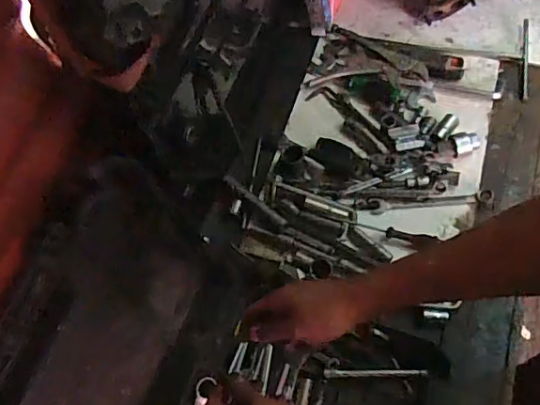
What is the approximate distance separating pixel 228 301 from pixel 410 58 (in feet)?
1.974

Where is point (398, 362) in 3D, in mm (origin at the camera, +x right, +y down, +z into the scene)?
(185, 230, 749)

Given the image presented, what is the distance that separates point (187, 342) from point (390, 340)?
29.3cm

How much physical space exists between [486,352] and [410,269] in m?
0.339

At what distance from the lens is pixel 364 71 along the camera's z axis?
1.027 m

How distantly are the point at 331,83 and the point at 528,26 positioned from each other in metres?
0.423

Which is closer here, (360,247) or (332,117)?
(360,247)

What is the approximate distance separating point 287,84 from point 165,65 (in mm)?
366

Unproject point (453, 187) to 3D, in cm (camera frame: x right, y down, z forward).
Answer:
(31.4, -2.6, 89.4)

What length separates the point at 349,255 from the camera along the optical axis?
837mm

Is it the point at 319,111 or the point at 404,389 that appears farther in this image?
the point at 319,111

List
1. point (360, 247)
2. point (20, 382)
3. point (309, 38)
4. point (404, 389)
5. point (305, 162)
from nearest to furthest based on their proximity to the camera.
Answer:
point (20, 382)
point (404, 389)
point (360, 247)
point (305, 162)
point (309, 38)

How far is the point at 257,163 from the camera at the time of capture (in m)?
0.922

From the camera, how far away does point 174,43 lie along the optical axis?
0.879 metres

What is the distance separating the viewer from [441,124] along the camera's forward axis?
0.940m

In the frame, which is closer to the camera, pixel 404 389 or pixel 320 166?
pixel 404 389

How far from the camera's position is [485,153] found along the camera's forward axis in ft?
3.010

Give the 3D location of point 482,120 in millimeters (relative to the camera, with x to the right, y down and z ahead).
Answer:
(390, -150, 958)

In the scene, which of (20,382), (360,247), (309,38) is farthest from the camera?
(309,38)

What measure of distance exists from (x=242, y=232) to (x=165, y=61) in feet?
1.054

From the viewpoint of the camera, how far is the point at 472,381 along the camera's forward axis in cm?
72.6

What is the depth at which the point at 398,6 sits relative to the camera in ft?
3.712

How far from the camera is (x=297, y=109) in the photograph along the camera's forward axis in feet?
3.304
